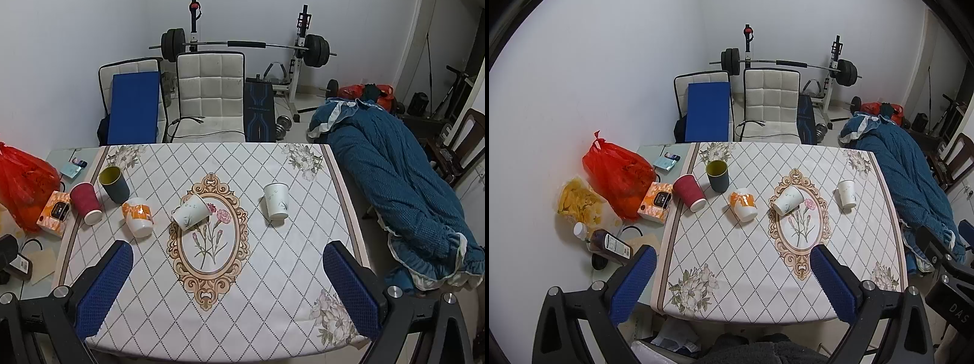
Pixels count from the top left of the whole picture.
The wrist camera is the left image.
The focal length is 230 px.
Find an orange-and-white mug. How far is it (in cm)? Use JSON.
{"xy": [138, 215], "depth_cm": 55.1}
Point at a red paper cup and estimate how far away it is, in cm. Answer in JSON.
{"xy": [86, 202], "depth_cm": 56.8}
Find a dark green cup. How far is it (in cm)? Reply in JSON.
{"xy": [114, 183], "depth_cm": 57.8}
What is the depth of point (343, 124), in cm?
159.0
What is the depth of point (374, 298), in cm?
6.2
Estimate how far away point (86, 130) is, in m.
1.11
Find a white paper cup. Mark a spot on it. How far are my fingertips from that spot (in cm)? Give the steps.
Where the fingertips would meet: pixel (229, 238), depth ≈ 12.9 cm
White paper cup: pixel (190, 211), depth ≈ 57.2 cm
Ahead = object depth − fingertip depth = 57.2 − 12.9 = 44.3 cm
Right of the fingertips ≈ -9.3 cm
Down from the fingertips ≈ 5.6 cm
Distance = √(ahead² + right² + down²) = √(44.3² + (-9.3)² + 5.6²) = 45.6 cm
